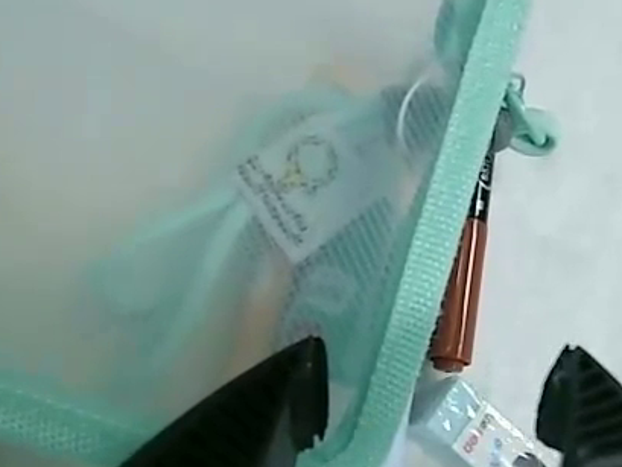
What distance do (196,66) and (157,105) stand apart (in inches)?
0.66

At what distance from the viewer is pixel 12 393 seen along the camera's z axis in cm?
14.8

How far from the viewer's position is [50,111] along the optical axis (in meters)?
0.19

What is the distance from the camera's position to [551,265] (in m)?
0.20

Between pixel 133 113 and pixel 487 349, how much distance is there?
116mm

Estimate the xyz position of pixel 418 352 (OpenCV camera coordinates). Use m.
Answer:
(0.022, 0.024, 0.137)

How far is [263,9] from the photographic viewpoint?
0.688 ft

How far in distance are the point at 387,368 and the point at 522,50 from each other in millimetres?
132

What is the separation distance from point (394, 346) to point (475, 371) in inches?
2.28

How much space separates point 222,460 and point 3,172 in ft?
0.37

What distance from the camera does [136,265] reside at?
179mm

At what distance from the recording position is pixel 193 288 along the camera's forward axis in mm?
179

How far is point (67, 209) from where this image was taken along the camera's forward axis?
7.14 inches

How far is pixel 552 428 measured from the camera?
109 mm

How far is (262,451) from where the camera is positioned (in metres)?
0.10

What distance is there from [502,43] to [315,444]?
3.84 inches

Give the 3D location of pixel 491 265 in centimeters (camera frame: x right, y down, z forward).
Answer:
(5.2, 0.9, 19.5)

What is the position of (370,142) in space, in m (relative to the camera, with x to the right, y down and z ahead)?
(0.017, -0.026, 0.197)
